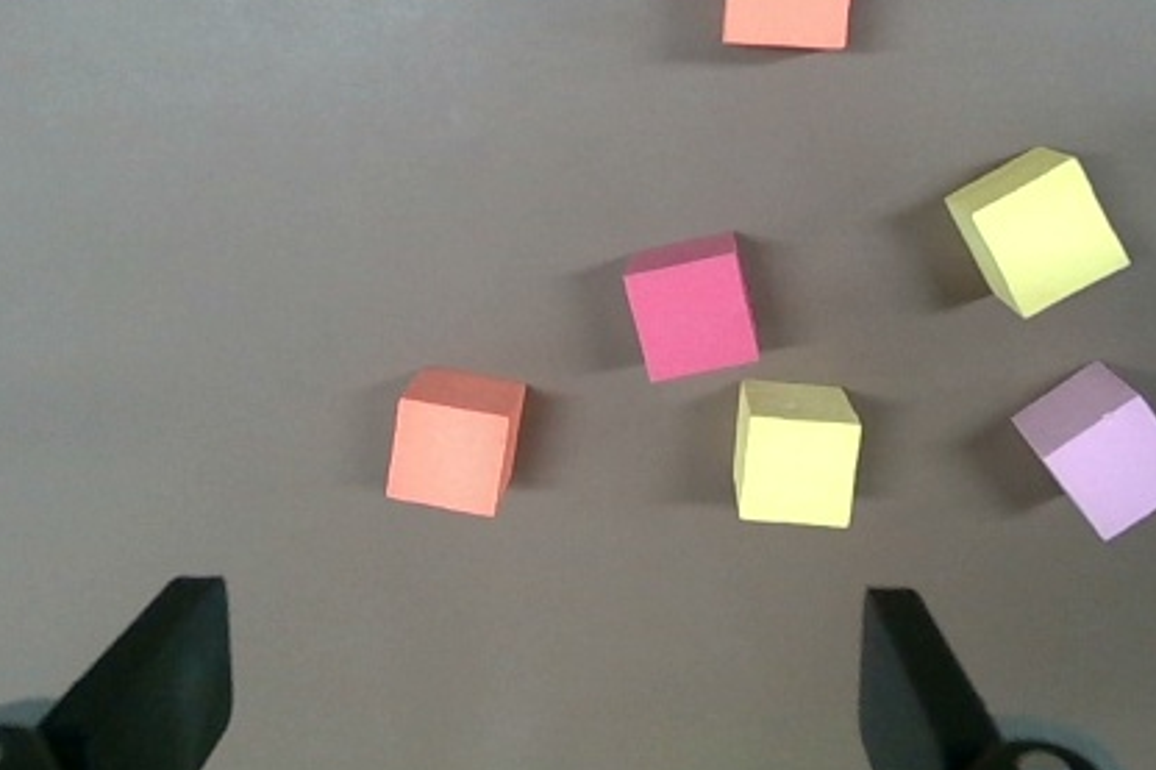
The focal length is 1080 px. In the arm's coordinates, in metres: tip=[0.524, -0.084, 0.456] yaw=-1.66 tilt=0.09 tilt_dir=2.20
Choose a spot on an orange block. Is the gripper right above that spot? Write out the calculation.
Orange block: at (454, 448)
Where the gripper would land: (651, 226)
Offset right in the image ≈ -0.108 m
Offset up in the image ≈ -0.114 m
Image right, in the arm's axes = (cos(yaw), sin(yaw)) = (cos(-1.66), sin(-1.66)) = (-0.089, -0.996)
Image up, in the arm's axes = (-sin(yaw), cos(yaw)) = (0.996, -0.089)
Move = offset right * image right + offset up * image up = -0.108 * (-0.089, -0.996) + (-0.114) * (0.996, -0.089) = (-0.104, 0.118) m
New position = tip + move = (0.524, -0.084) + (-0.104, 0.118) = (0.420, 0.034) m
Length of the move = sqrt((-0.104)^2 + 0.118^2) = 0.157 m
Lined up (within 0.02 m)? 0.157 >= 0.02, so no
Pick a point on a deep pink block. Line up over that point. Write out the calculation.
Deep pink block: at (690, 287)
Where the gripper would land: (651, 226)
Offset right in the image ≈ 0.022 m
Offset up in the image ≈ -0.024 m
Image right, in the arm's axes = (cos(yaw), sin(yaw)) = (cos(-1.66), sin(-1.66)) = (-0.089, -0.996)
Image up, in the arm's axes = (-sin(yaw), cos(yaw)) = (0.996, -0.089)
Move = offset right * image right + offset up * image up = 0.022 * (-0.089, -0.996) + (-0.024) * (0.996, -0.089) = (-0.026, -0.020) m
New position = tip + move = (0.524, -0.084) + (-0.026, -0.020) = (0.498, -0.104) m
Length of the move = sqrt((-0.026)^2 + (-0.020)^2) = 0.033 m
Lined up to begin with (within 0.02 m)? 0.033 >= 0.02, so no
